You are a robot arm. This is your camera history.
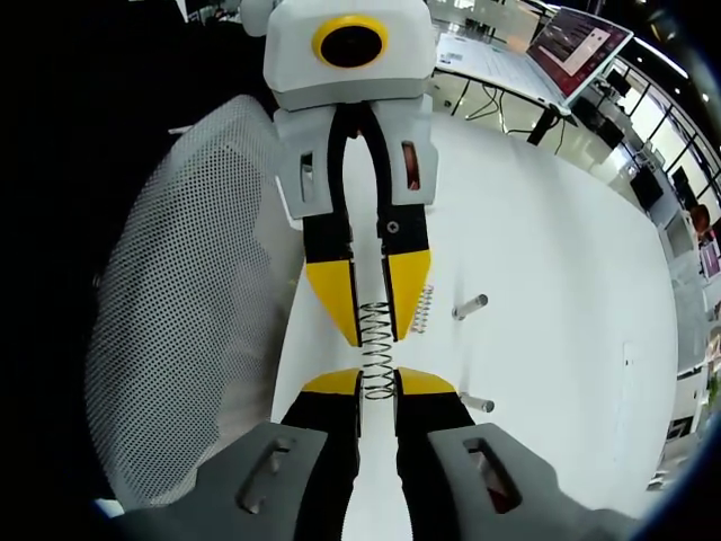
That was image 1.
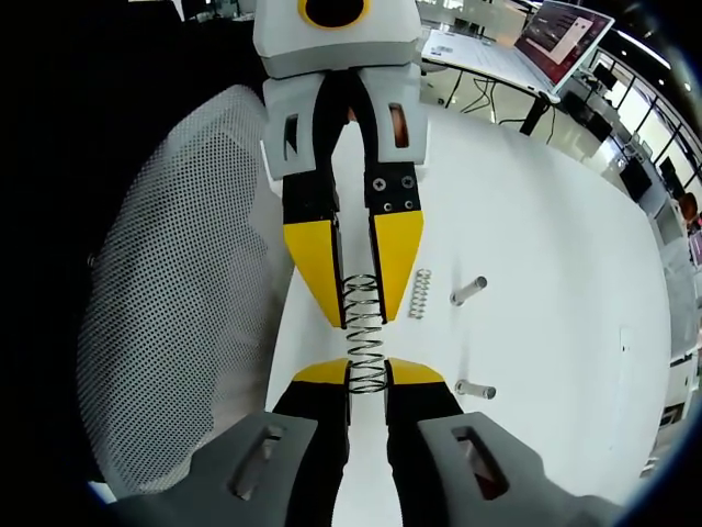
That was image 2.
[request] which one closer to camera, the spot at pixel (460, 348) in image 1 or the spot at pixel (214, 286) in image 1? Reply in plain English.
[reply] The spot at pixel (214, 286) in image 1 sits closer.
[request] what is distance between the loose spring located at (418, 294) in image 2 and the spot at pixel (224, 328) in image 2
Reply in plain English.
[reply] About 19.8 centimetres.
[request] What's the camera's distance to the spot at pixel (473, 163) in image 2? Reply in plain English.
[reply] The depth is 33.1 centimetres.
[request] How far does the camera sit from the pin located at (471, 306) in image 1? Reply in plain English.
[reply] Maybe 21.1 centimetres.
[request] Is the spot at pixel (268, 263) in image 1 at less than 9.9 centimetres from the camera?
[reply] No
